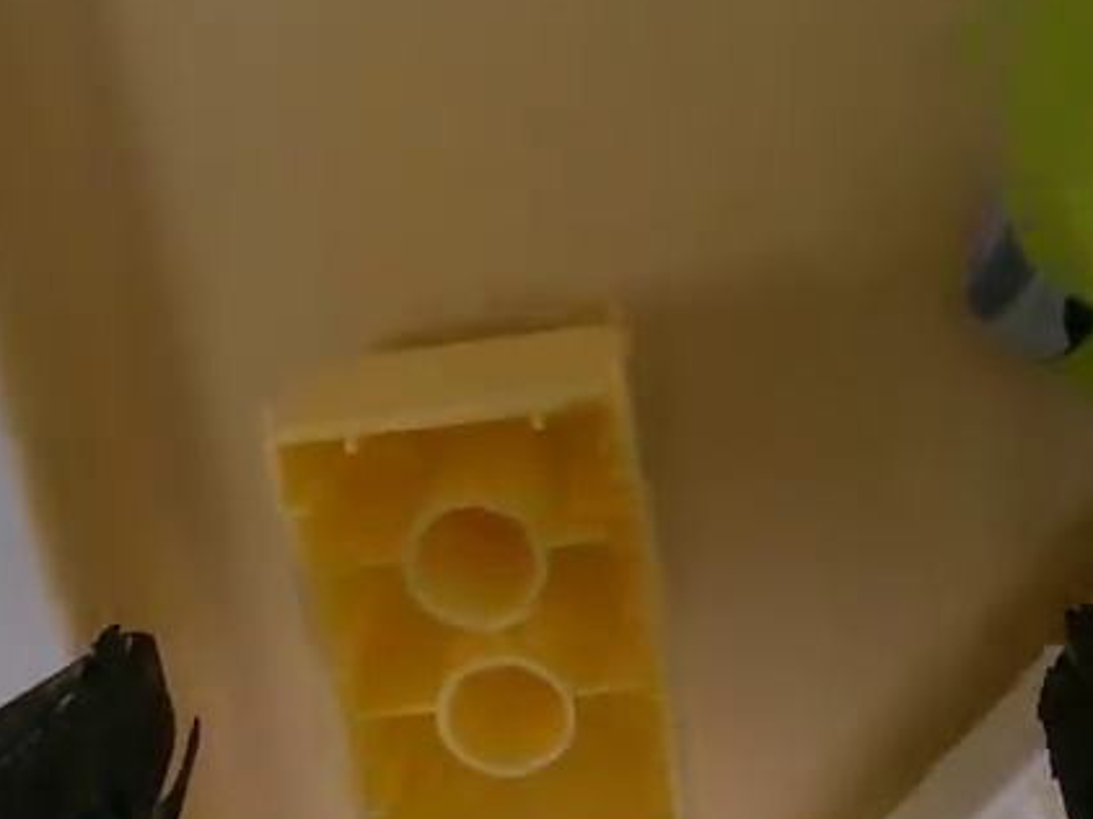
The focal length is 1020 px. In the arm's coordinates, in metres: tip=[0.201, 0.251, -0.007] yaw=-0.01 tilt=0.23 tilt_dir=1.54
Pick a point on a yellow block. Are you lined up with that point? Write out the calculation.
Yellow block: at (477, 587)
Going straight down, the gripper lands at: (594, 654)
Gap right in the image ≈ -0.012 m
Gap up in the image ≈ 0.008 m
Image right, in the arm's axes = (cos(yaw), sin(yaw)) = (cos(-0.01), sin(-0.01)) = (1.000, -0.010)
Image up, in the arm's axes = (-sin(yaw), cos(yaw)) = (0.010, 1.000)
Move = gap right × image right + gap up × image up = -0.012 × (1.000, -0.010) + 0.008 × (0.010, 1.000) = (-0.012, 0.008) m
Target = tip + move = (0.201, 0.251) + (-0.012, 0.008) = (0.189, 0.259) m
Length of the move = √((-0.012)² + 0.008²) = 0.014 m
Lined up (within 0.02 m)? 0.014 < 0.02, so yes
